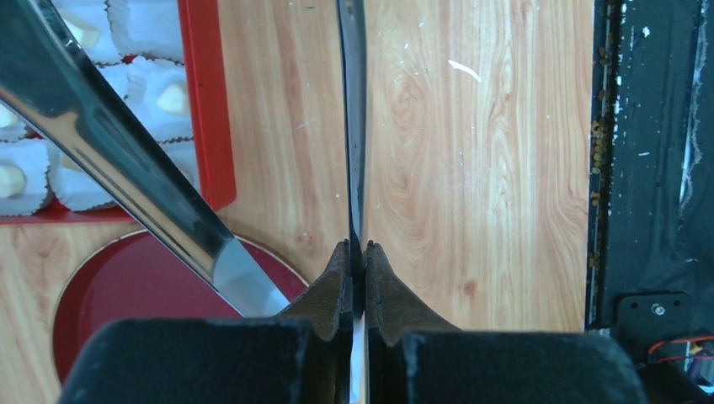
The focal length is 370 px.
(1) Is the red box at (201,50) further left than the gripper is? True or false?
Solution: true
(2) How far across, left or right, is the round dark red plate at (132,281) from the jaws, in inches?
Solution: left 9.4 in
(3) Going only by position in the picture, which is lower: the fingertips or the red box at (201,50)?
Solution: the fingertips
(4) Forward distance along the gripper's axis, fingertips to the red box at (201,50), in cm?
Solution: 19.4 cm
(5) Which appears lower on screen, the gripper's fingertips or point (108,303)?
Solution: point (108,303)
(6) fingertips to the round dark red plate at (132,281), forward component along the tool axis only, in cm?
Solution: 9.2 cm
